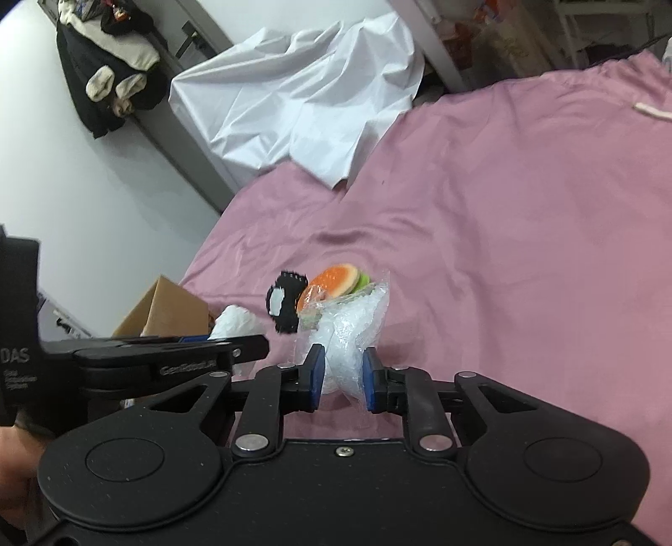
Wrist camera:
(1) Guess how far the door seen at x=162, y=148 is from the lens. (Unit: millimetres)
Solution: ~1328 millimeters
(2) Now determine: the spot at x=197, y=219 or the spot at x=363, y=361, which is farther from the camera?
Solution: the spot at x=197, y=219
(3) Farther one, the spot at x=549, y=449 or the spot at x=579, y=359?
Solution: the spot at x=579, y=359
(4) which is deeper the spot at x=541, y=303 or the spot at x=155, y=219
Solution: the spot at x=155, y=219
